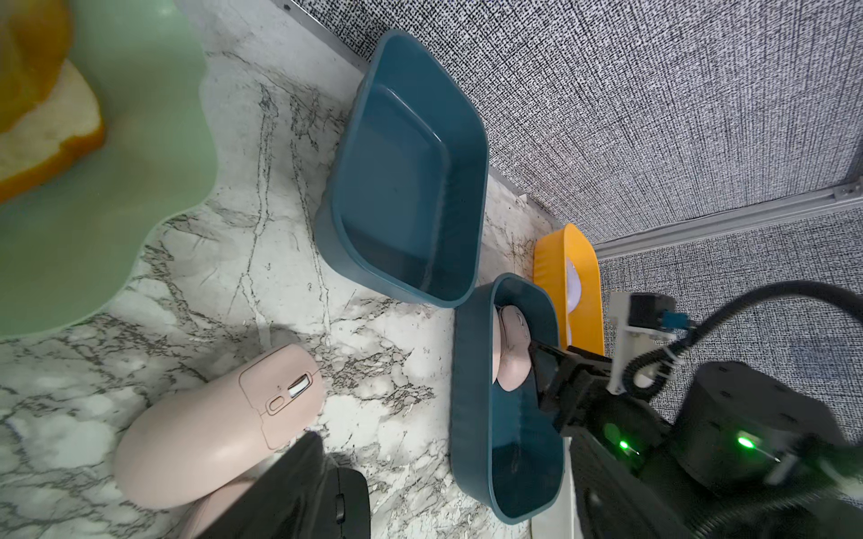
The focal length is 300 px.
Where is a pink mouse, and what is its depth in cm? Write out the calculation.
Location: (211, 429)
Edges: (200, 387), (239, 474)
Apparent span = √((239 - 200)² + (474 - 387)²) = 95 px
Actual span ≈ 5.3 cm
Depth = focal length · actual span / apparent span = 300 · 5.3 / 95 = 16.7 cm
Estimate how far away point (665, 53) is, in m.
0.353
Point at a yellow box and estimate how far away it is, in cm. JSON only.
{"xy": [564, 244], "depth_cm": 48.3}
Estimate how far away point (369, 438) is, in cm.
26.6
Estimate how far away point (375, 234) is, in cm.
30.2
